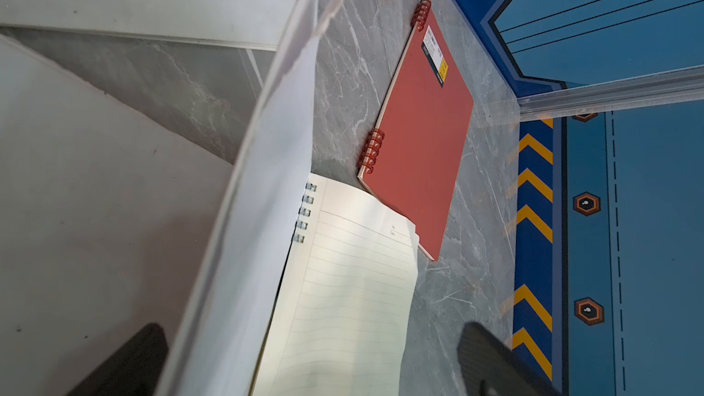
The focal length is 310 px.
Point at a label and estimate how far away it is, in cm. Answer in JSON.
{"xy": [431, 46], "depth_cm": 40.7}
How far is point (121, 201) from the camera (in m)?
0.165
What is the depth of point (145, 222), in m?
0.172
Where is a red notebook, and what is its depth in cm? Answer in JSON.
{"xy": [409, 160], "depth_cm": 36.4}
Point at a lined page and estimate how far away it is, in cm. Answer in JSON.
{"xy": [326, 383], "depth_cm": 25.7}
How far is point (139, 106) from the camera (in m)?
0.174
